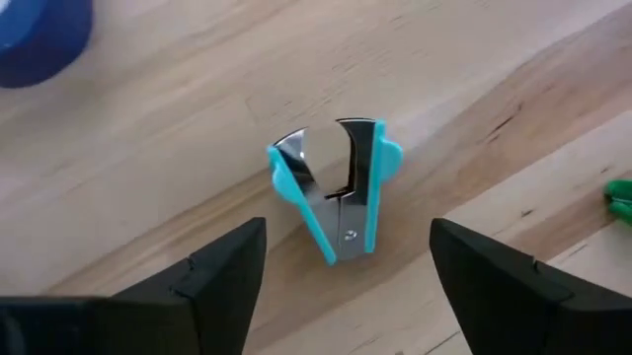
Input: Is the teal plastic grip at <387, 152> right of the gripper or left of it? Tell me briefly.
Output: Looks like right.
Input: To center the teal staple remover at <339, 213> on the gripper's axis, what sideways and vertical motion is required? Tell me briefly.
Output: That's 0.1 in left and 0.1 in up.
Input: In the camera on the hand, the teal plastic grip at <387, 152> is how much up or down from the gripper center line? Tell me briefly.
Output: Offset is 1.0 in up.
Input: How far in front of the tool tip does the teal staple remover at <339, 213> sit along the approach axis, ignoring sideways offset? Tell me briefly.
Output: Close to 0.5 in.
